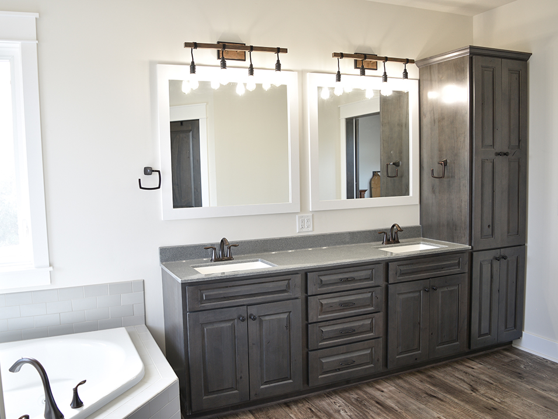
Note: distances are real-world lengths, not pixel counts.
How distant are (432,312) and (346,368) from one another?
0.73m

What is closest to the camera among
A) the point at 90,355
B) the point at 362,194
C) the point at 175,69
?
the point at 90,355

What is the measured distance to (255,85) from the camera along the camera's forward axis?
3.06 metres

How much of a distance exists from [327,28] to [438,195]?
1491 millimetres

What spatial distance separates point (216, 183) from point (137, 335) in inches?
41.0

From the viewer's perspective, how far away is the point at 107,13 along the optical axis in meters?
2.69

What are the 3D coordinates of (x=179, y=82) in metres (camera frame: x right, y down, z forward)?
(-0.62, -0.79, 2.88)

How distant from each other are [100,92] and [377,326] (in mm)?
2226

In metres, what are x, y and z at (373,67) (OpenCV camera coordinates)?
(0.71, -1.07, 3.45)

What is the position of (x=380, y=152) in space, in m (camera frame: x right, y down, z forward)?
(0.78, -0.44, 3.50)

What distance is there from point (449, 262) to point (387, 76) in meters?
1.46

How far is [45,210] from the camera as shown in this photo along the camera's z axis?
2.61m

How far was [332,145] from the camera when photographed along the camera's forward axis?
334cm

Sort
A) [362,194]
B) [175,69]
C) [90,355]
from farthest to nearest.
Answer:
[362,194] > [175,69] > [90,355]

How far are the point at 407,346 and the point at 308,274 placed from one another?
0.91 meters

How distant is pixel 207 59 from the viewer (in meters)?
2.95

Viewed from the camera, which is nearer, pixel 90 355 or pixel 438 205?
pixel 90 355

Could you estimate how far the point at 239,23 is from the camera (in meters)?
3.01

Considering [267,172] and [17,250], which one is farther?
[267,172]

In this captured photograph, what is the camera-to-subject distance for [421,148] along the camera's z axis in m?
3.64

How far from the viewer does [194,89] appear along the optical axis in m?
2.91

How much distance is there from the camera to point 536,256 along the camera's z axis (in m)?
3.44

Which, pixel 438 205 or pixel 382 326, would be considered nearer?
pixel 382 326
